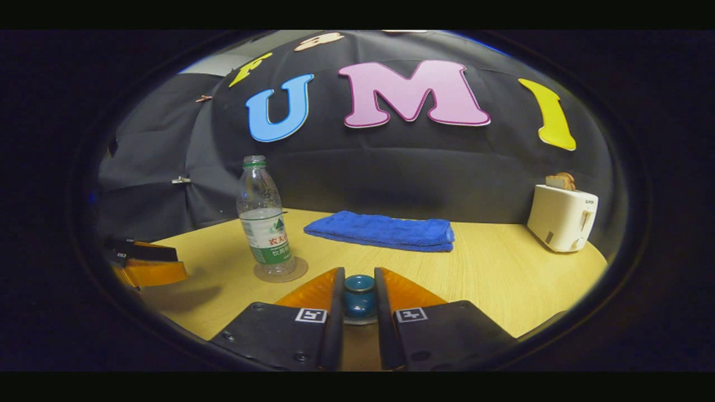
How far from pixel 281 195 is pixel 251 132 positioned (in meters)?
0.349

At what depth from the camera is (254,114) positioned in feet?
1.883

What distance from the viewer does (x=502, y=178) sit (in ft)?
1.132

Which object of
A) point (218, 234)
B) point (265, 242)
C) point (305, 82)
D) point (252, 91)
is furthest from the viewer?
point (252, 91)

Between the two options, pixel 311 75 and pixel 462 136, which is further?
pixel 311 75

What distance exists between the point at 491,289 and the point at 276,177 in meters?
0.709

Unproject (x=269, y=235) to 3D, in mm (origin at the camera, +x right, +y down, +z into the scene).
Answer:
(-119, 46, 214)

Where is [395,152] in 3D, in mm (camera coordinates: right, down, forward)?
(96, -157, 443)

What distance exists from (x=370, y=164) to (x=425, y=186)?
165 millimetres

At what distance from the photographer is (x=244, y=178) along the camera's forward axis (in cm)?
19.9

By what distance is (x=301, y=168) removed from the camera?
56.5 cm

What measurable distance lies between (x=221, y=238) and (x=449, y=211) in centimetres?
64.5

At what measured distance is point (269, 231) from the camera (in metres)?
0.212

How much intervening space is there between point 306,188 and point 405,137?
369 millimetres

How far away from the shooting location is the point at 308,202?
0.609m

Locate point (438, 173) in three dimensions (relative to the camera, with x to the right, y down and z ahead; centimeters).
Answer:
(20.5, -9.2, 41.8)

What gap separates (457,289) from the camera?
0.189m

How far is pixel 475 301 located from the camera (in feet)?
0.514

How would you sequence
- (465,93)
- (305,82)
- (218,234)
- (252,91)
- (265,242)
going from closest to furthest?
(265,242), (465,93), (218,234), (305,82), (252,91)

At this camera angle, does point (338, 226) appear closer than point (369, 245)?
No

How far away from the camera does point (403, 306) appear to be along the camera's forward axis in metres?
0.081

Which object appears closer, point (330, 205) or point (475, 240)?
point (475, 240)

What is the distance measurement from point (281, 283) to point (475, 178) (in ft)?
1.604
